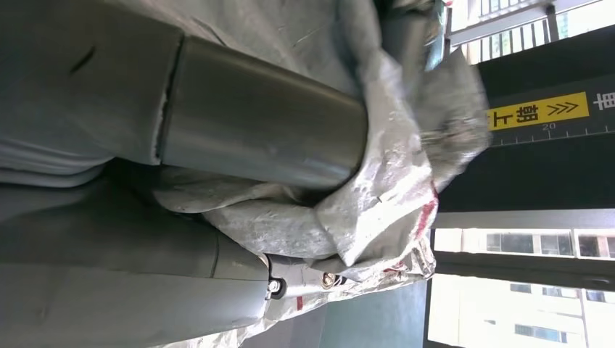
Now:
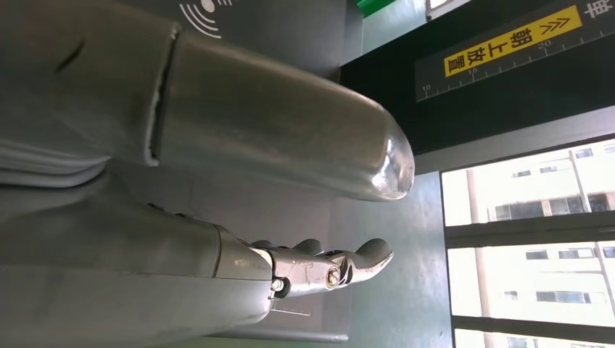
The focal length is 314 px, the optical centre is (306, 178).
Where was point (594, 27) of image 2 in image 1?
[600, 120]
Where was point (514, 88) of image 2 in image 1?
[512, 166]
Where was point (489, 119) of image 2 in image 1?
[483, 194]
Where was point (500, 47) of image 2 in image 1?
[505, 118]
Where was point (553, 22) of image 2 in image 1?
[561, 104]
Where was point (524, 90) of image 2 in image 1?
[522, 171]
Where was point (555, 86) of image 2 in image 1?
[553, 174]
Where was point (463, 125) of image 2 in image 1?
[456, 194]
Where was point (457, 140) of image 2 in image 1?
[448, 208]
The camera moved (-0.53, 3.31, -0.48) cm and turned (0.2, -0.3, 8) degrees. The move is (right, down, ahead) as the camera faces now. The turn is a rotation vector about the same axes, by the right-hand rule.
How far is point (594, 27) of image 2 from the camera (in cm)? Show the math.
In image 1: (600, 120)
Lens distortion: small
Corrected for the turn = (600, 120) rotated by (-0.2, 0.3, -8) degrees = (592, 80)
Parallax in y = 80 - 27 = 53 px
Pixels from centre = 80 - 178 = -98 px
Depth = (focal length * move down - pixels from centre * move ahead) / parallax = (314 * 3.31 - (-98) * (-0.48)) / 53 = (1039.34 - 47.04) / 53 = 992.3 / 53 = 18.7 cm
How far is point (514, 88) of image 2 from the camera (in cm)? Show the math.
In image 1: (512, 166)
Lens distortion: small
Corrected for the turn = (512, 166) rotated by (-0.2, 0.3, -8) degrees = (511, 138)
Parallax in y = 138 - 88 = 50 px
Pixels from centre = 138 - 178 = -40 px
Depth = (focal length * move down - pixels from centre * move ahead) / parallax = (314 * 3.31 - (-40) * (-0.48)) / 50 = (1039.34 - 19.2) / 50 = 1020.14 / 50 = 20.4 cm
